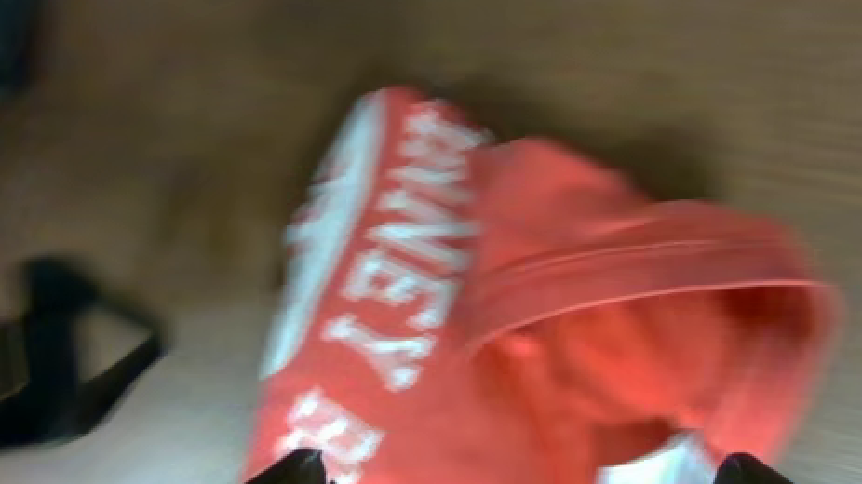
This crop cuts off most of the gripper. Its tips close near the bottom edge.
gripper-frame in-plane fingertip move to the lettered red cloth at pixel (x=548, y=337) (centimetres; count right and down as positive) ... 1.0, 5.1
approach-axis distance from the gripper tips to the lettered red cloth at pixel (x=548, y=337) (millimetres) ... 126
